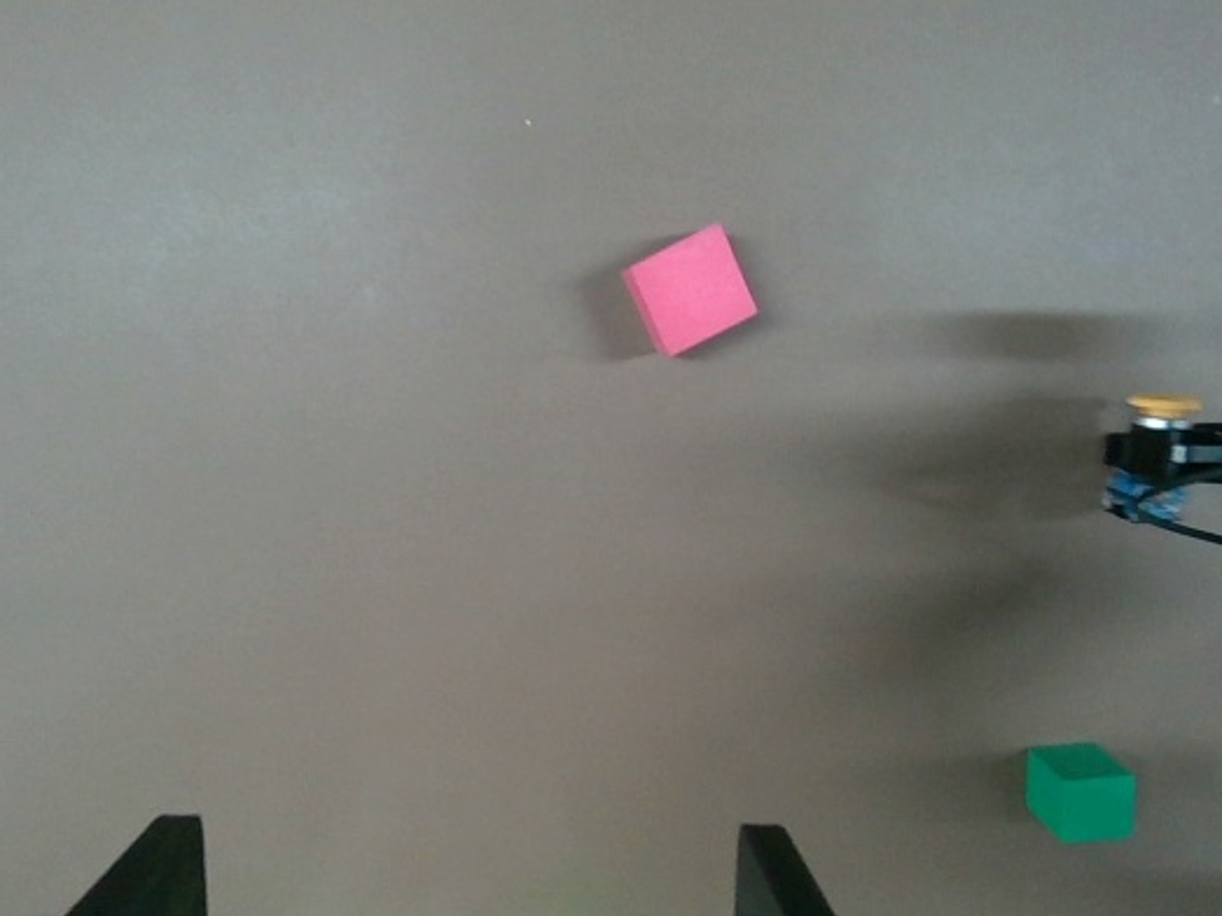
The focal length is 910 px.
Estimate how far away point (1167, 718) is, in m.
0.667
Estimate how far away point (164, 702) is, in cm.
68.3
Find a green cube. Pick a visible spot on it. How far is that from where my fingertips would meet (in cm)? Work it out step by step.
Where the fingertips would meet: pixel (471, 876), depth ≈ 16.4 cm
Green cube: pixel (1078, 790), depth ≈ 63.0 cm
Forward = object depth - fingertip depth = 63.0 - 16.4 = 46.6 cm
Right of the fingertips ≈ 39.6 cm
Down from the fingertips ≈ 11.8 cm
Total distance = √(forward² + right² + down²) = √(46.6² + 39.6² + 11.8²) = 62.3 cm
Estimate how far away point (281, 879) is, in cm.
71.7
